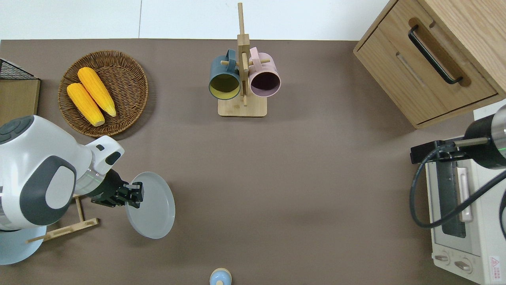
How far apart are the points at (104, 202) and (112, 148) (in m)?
0.181
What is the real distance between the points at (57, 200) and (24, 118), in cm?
14.2
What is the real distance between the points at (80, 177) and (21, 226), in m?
0.119
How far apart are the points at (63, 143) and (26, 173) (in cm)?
7.6
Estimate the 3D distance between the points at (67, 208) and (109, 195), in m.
0.143
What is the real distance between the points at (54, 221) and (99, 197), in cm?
14.6
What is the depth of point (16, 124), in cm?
43.1
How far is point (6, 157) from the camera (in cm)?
41.2
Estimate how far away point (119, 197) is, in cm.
63.9
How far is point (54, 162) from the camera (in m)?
0.444
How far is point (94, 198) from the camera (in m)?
0.591
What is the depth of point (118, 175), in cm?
62.2
